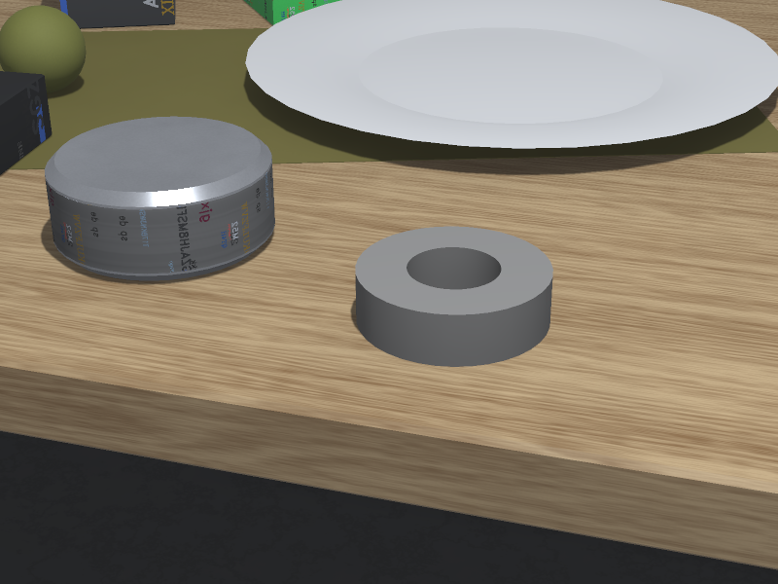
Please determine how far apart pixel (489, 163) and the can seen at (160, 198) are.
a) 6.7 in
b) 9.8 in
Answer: a
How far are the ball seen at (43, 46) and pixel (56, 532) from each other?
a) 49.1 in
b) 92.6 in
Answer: a
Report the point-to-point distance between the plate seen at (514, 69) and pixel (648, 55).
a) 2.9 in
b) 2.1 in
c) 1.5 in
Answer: a
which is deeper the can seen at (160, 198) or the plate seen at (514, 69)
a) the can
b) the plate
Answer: b
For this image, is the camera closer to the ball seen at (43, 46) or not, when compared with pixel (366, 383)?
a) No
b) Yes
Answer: a
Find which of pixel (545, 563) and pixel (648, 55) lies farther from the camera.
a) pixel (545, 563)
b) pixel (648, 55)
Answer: a
